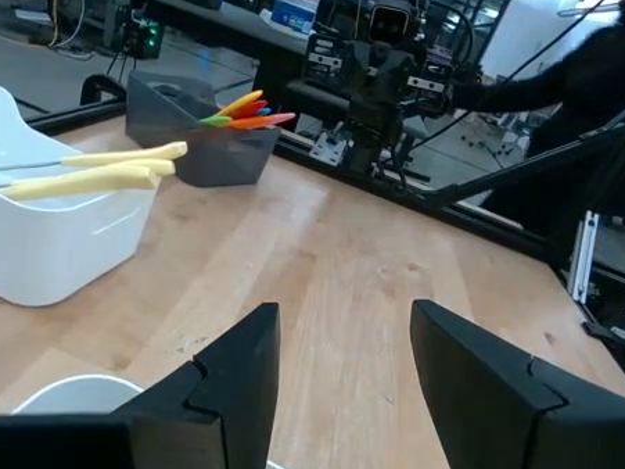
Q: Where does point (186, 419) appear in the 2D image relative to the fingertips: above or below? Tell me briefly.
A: In the 2D image, point (186, 419) is below the fingertips.
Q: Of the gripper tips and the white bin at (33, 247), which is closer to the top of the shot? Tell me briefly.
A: The white bin at (33, 247) is closer to the top edge than the gripper tips.
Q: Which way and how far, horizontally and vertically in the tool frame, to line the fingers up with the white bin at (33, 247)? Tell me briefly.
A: Go 17.4 cm to the left and 4.4 cm down.
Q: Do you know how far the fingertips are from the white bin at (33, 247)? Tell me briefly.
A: Roughly 23.9 cm.
